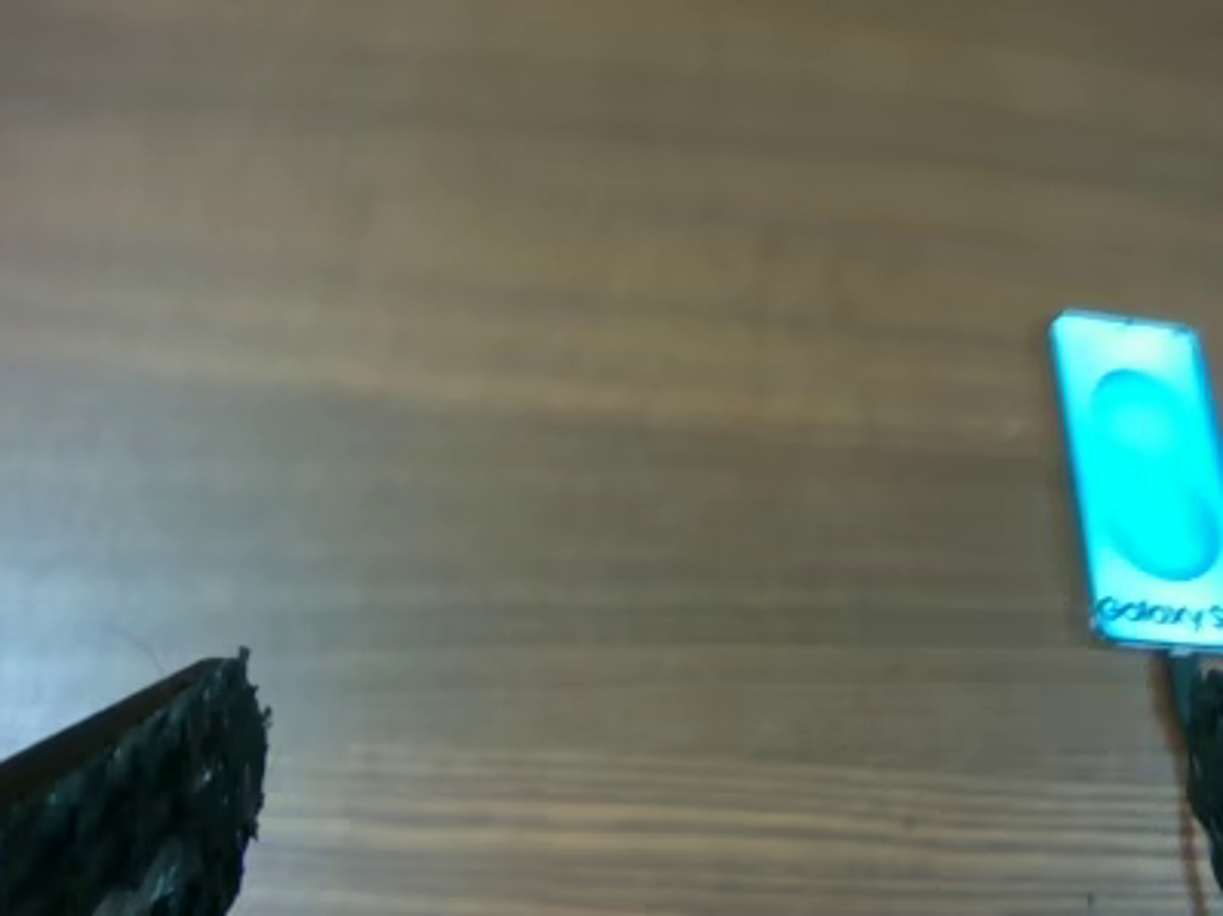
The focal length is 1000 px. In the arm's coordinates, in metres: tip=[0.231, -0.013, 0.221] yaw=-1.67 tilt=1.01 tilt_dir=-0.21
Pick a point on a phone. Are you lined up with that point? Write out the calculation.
Phone: pixel (1169, 573)
Going straight down, the gripper lands at: (595, 887)
Offset right in the image ≈ 0.209 m
Offset up in the image ≈ 0.111 m
Image right, in the arm's axes = (cos(yaw), sin(yaw)) = (cos(-1.67), sin(-1.67)) = (-0.099, -0.995)
Image up, in the arm's axes = (-sin(yaw), cos(yaw)) = (0.995, -0.099)
Move = offset right × image right + offset up × image up = 0.209 × (-0.099, -0.995) + 0.111 × (0.995, -0.099) = (0.090, -0.219) m
Goal = tip + move = (0.231, -0.013) + (0.090, -0.219) = (0.321, -0.232) m
Distance to move = √(0.090² + (-0.219)²) = 0.237 m
Lined up (within 0.02 m)? 0.237 ≥ 0.02, so no
